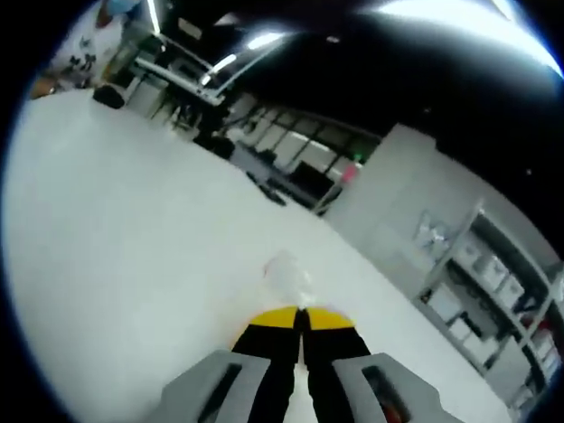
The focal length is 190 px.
pixel (421, 154) range from camera (centimeters) ... 216.1
spatial distance pixel (152, 330) to pixel (153, 178) (centimeters) ... 17.9
pixel (167, 314) depth (from camera) (centimeters) ... 8.1
distance camera to pixel (368, 305) (centimeters) ... 30.0
